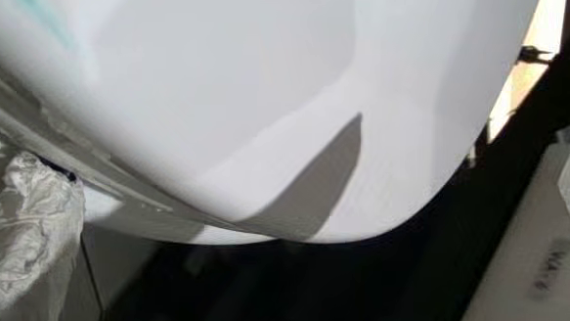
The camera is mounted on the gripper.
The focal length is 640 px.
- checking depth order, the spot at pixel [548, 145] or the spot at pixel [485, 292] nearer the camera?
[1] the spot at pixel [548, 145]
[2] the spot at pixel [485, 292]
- 2
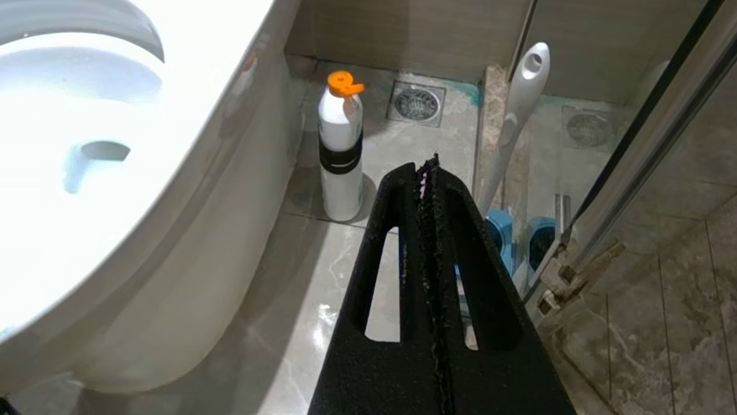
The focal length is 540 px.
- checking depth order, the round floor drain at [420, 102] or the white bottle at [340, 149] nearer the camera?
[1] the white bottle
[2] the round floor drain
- 1
